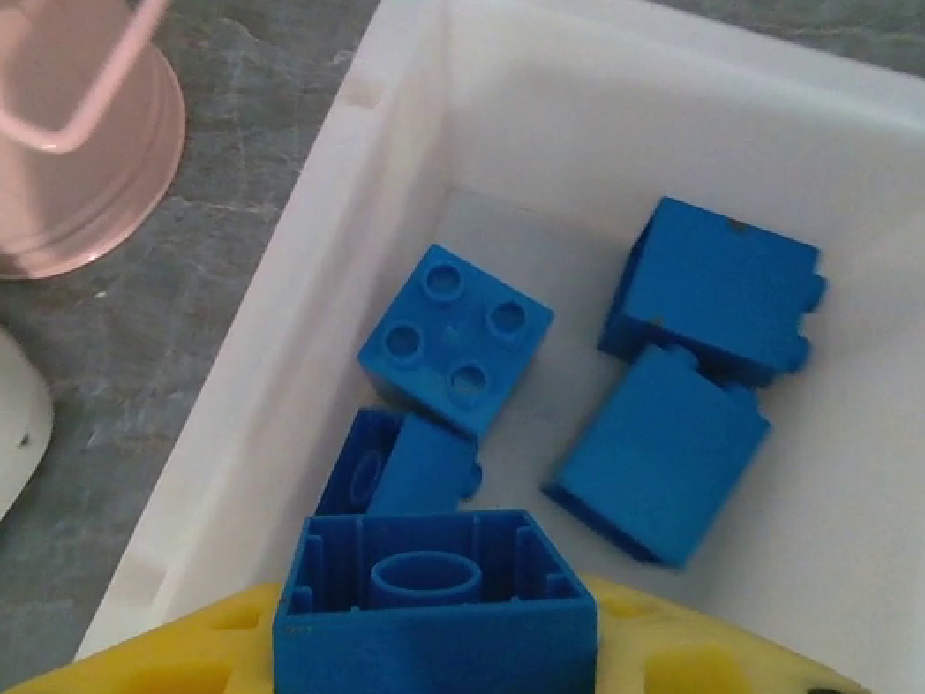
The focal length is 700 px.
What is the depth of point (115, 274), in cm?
20.0
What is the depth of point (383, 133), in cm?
12.3
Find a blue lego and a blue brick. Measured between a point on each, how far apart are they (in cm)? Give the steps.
Blue lego: pixel (435, 638), depth ≈ 6.7 cm
Blue brick: pixel (721, 286), depth ≈ 15.6 cm
Offset across the image ≈ 7.8 cm
Depth offset = 15.6 − 6.7 = 8.9 cm
Distance = √(offset across the image² + depth offset²) = √(7.8² + 8.9²) = 11.8 cm
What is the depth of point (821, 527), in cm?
12.9
